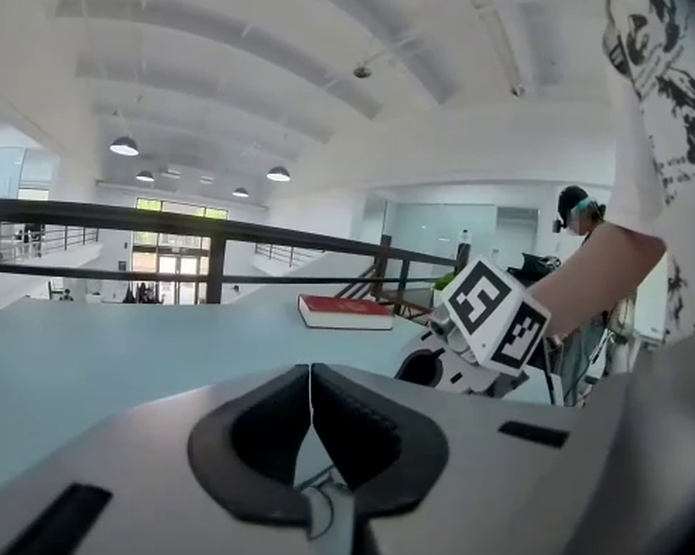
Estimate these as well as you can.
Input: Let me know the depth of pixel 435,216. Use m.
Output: 4.99 m from the camera.
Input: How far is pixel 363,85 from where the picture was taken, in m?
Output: I'd say 2.91 m.
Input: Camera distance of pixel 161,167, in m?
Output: Roughly 3.77 m.
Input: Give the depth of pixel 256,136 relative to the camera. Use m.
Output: Estimated at 4.19 m.
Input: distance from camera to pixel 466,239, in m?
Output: About 2.94 m from the camera.
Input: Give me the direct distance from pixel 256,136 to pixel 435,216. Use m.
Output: Just about 4.79 m.
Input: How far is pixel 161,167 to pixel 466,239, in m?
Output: Around 6.89 m.
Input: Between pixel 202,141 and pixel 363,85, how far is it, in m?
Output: About 3.93 m.
